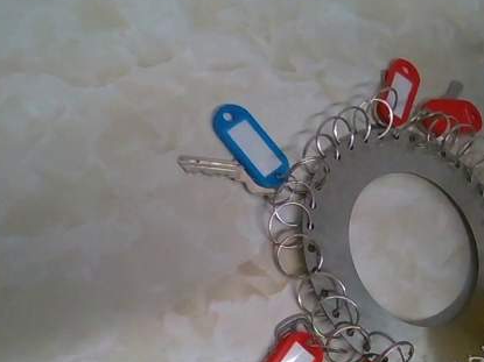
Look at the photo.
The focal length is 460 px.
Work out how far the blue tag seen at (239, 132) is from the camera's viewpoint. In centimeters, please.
about 23 centimeters
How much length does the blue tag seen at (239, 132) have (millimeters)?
about 49 millimeters
